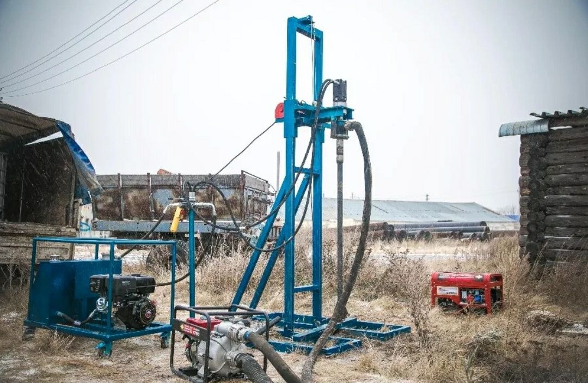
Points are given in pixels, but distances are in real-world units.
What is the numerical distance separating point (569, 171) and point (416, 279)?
11.8 ft

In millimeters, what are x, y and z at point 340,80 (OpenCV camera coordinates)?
(512, -1236, 5852)

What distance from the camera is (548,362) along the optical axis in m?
4.66

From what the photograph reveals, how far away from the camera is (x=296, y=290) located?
19.7 ft

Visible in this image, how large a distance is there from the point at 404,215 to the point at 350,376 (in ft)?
145

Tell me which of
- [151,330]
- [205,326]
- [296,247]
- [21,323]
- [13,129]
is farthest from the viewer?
[296,247]

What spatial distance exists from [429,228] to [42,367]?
2539cm

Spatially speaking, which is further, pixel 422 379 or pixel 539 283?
pixel 539 283

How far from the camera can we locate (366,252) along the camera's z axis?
9.66 m

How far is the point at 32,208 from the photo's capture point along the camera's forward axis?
30.9ft

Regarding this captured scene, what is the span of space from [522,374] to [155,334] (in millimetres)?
4117

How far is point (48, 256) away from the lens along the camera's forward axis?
832cm

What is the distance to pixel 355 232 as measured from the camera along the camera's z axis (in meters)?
12.0

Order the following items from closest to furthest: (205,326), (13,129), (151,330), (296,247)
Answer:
(205,326) → (151,330) → (13,129) → (296,247)

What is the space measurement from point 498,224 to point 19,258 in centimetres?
5638

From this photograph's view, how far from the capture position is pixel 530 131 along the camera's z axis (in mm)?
9664

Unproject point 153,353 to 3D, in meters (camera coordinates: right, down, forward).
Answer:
(-1.48, 1.70, 5.54)

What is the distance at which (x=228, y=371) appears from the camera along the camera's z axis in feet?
14.3

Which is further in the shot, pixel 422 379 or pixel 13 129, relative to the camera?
pixel 13 129

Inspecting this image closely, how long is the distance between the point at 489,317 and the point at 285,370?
4055 mm

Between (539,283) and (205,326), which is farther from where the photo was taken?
(539,283)

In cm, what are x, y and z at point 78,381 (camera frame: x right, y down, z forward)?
(-181, 159, 441)

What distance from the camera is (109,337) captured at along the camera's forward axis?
5.14 m
